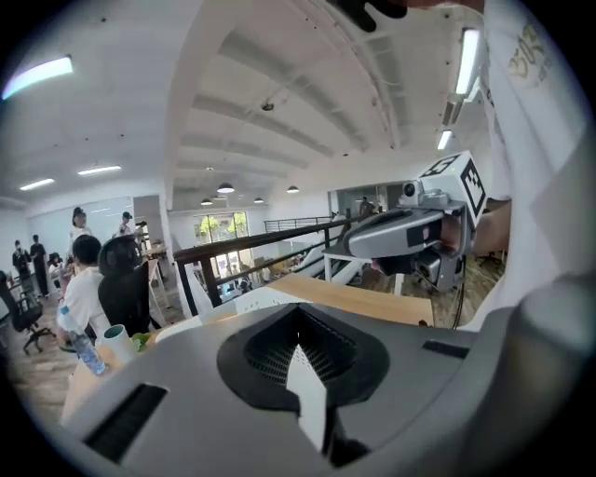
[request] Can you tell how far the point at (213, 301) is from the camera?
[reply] About 76.7 cm.
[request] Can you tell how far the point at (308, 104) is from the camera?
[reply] About 224.3 cm.
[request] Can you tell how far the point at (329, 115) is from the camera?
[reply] About 270.1 cm.
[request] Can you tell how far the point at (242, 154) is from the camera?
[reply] About 409.6 cm.
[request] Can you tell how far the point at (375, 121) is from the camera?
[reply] About 295.9 cm.
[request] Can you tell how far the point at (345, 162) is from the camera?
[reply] About 525.5 cm.
